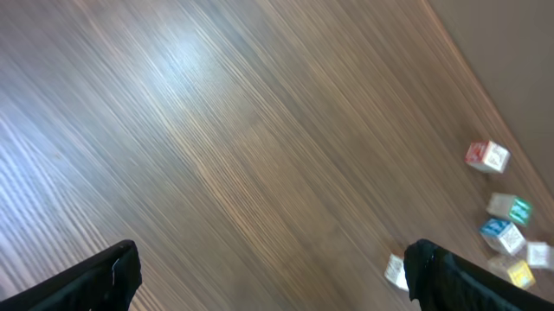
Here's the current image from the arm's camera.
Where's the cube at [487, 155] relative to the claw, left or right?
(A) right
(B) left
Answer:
(A) right
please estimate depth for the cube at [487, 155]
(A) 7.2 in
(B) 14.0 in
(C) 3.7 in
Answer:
(B) 14.0 in
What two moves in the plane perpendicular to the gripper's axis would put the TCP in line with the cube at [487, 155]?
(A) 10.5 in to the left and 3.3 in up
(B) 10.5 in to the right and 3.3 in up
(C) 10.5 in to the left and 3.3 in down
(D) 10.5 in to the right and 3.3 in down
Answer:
(D) 10.5 in to the right and 3.3 in down
